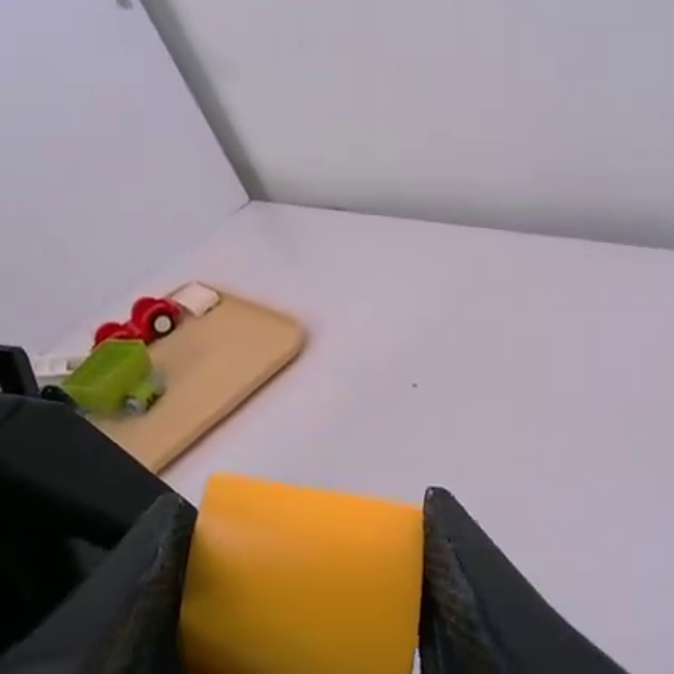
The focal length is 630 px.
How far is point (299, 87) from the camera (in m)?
0.687
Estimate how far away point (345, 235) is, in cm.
67.5
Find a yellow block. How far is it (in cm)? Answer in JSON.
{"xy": [304, 578], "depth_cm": 8.3}
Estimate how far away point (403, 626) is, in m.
0.080
